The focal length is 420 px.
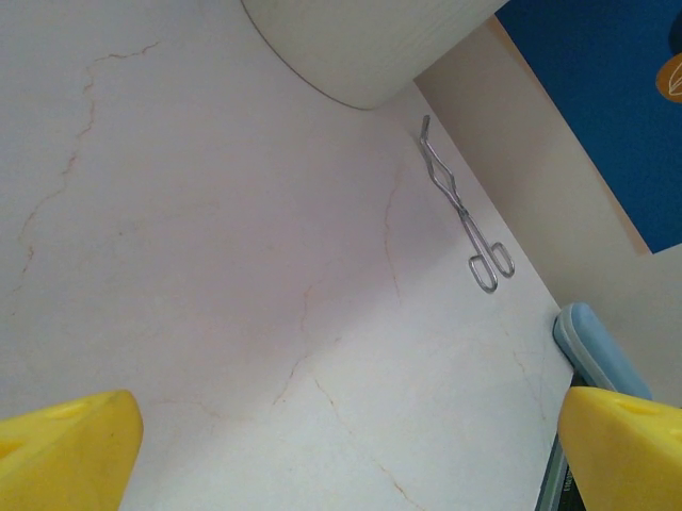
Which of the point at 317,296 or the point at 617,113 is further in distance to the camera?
the point at 617,113

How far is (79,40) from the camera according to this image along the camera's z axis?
0.885ft

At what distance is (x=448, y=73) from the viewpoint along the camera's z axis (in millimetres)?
657

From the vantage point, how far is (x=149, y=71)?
0.976 ft

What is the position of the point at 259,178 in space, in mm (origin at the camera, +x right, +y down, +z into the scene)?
(-63, -59, 322)

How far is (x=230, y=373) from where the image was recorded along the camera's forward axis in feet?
0.780

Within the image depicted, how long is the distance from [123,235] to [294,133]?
7.53 inches

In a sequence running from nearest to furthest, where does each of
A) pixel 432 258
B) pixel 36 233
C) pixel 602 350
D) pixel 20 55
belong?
pixel 36 233 → pixel 20 55 → pixel 432 258 → pixel 602 350

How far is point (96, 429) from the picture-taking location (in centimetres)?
8.0

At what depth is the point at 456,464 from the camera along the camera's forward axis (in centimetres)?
32.4

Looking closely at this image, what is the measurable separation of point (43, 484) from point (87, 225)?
18.6 cm

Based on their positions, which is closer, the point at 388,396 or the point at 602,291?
the point at 388,396

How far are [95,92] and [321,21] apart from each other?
212 mm

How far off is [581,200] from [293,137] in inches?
18.11

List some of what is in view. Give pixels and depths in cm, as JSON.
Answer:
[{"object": "table", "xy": [214, 267], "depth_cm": 26.2}]

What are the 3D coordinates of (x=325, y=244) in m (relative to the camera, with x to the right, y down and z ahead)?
(-0.013, -0.009, 0.338)

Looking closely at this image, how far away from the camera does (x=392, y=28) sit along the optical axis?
37.6 centimetres

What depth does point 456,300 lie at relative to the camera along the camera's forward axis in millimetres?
429
